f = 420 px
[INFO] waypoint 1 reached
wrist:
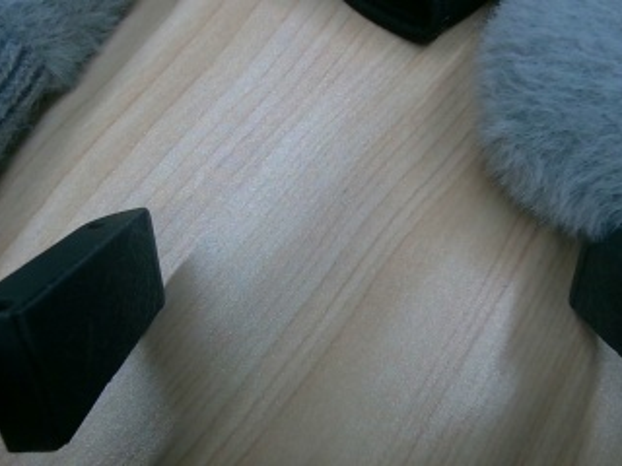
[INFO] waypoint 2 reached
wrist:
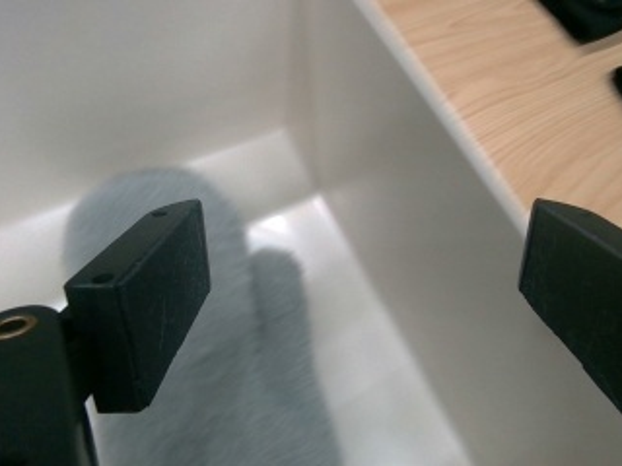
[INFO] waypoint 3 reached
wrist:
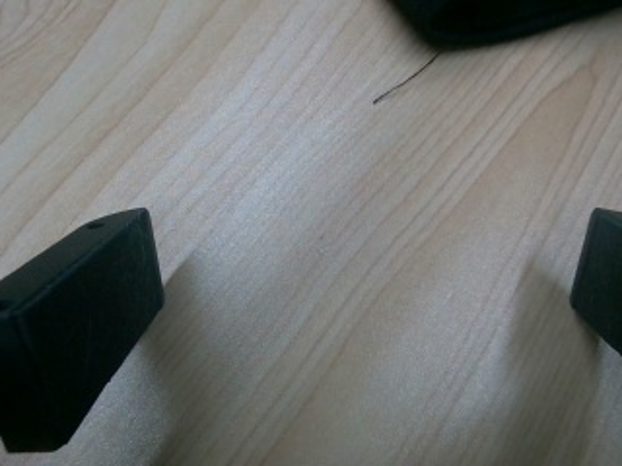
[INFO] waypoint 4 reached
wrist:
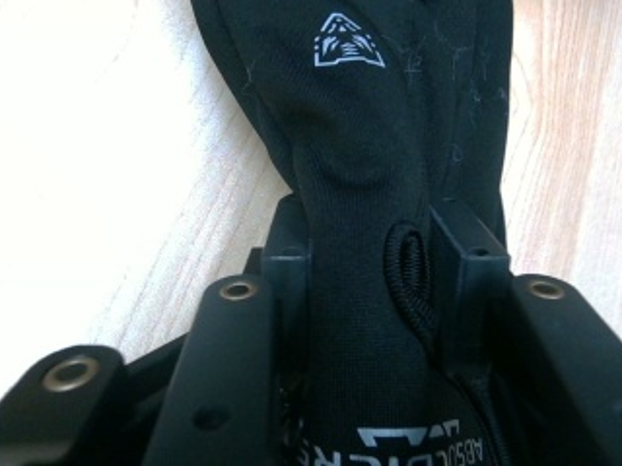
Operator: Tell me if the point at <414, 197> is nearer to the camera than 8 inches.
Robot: Yes.
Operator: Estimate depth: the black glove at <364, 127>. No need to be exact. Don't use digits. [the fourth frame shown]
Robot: Three inches.
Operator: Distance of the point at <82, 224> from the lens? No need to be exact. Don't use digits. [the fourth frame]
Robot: Four inches.
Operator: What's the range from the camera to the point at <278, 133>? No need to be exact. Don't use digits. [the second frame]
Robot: Eleven inches.
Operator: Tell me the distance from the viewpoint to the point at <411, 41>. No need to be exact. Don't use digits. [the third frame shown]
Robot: Five inches.
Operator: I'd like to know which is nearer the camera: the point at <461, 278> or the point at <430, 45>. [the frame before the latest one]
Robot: The point at <461, 278>.
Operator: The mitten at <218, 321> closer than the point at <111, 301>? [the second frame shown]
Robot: No.
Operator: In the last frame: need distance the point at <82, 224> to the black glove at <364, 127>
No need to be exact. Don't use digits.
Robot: Three inches.
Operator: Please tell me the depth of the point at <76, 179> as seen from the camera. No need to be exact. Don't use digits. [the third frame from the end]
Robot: Ten inches.
